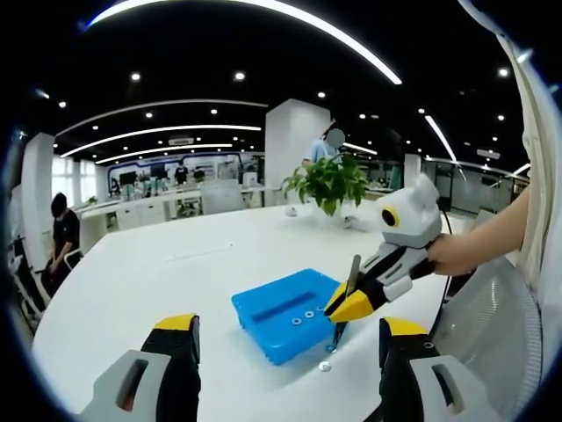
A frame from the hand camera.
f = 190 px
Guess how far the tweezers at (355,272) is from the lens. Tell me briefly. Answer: The estimated depth of the tweezers at (355,272) from the camera is 0.195 metres.
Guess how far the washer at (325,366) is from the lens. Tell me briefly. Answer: The estimated depth of the washer at (325,366) from the camera is 0.193 metres.
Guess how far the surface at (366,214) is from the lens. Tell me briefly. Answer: The estimated depth of the surface at (366,214) from the camera is 1.134 metres.
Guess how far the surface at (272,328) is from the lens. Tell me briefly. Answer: The estimated depth of the surface at (272,328) from the camera is 0.262 metres.
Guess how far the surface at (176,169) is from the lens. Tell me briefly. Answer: The estimated depth of the surface at (176,169) from the camera is 4.520 metres.
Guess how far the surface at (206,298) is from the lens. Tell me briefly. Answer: The estimated depth of the surface at (206,298) from the camera is 0.327 metres.
